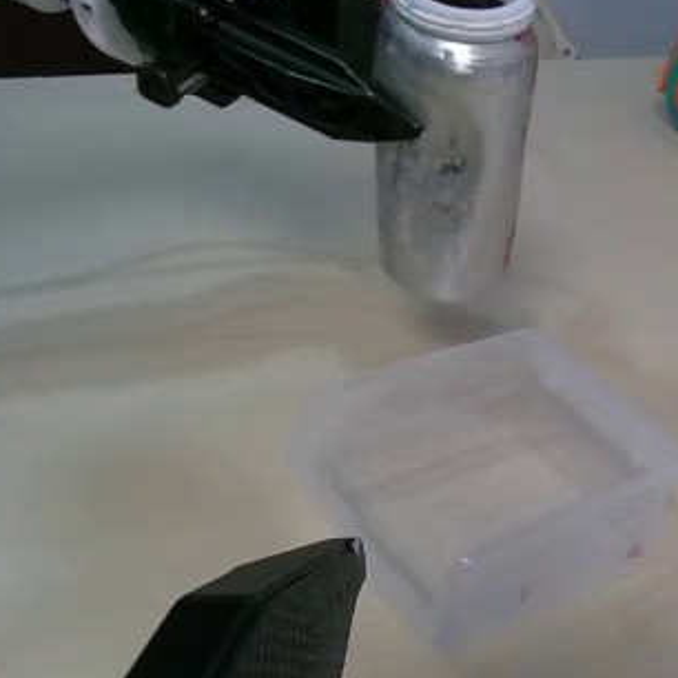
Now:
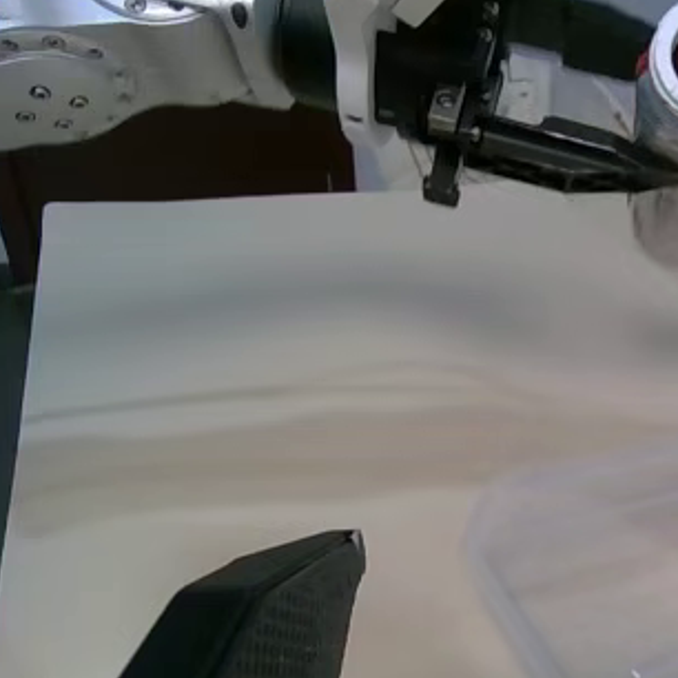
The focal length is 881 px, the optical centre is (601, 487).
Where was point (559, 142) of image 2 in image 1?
moved
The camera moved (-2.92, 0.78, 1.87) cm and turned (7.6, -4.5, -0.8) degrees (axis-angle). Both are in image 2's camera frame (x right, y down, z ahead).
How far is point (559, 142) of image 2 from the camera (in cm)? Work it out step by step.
Same point in image 1: it moved, so can't triangulate
Estimated depth ≈ 29.6 cm
